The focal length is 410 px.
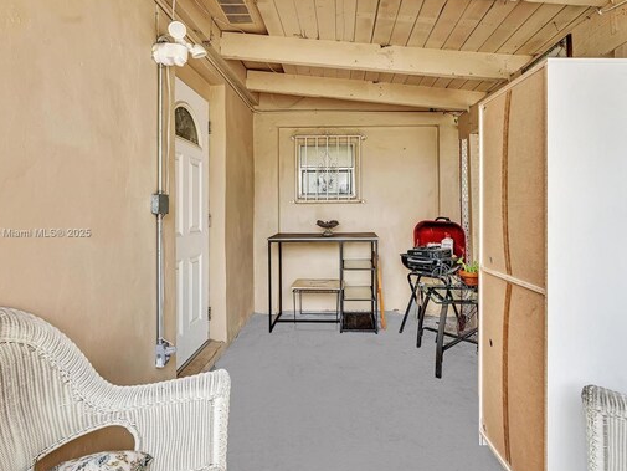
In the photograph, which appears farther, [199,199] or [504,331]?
[199,199]

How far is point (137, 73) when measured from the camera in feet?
6.67

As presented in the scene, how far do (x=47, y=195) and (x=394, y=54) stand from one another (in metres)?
2.68

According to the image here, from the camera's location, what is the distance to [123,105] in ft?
6.26

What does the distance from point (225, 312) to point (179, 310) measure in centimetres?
76

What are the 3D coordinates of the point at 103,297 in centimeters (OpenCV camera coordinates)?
(-88, 26, 174)

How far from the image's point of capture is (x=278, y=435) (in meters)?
2.22

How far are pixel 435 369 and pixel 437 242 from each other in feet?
5.27

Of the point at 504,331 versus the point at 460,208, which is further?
the point at 460,208

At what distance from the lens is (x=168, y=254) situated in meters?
2.39

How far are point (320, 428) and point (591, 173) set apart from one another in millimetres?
1843

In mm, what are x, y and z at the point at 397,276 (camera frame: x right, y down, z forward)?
(1037, 503, 4918)

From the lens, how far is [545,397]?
4.71 ft

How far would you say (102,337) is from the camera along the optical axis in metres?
1.73

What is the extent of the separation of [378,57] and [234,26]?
3.74 ft

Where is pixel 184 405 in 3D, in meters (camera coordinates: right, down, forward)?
(-0.40, 0.53, 1.28)

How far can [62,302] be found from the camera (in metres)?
1.49

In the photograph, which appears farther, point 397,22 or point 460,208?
point 460,208

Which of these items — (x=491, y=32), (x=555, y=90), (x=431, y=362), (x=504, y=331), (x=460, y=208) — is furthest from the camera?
(x=460, y=208)

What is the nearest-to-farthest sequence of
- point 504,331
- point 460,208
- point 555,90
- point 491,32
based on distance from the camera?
point 555,90 → point 504,331 → point 491,32 → point 460,208

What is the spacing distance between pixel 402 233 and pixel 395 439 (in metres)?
3.02

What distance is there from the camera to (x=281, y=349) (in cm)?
365

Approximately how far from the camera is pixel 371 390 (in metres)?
2.76
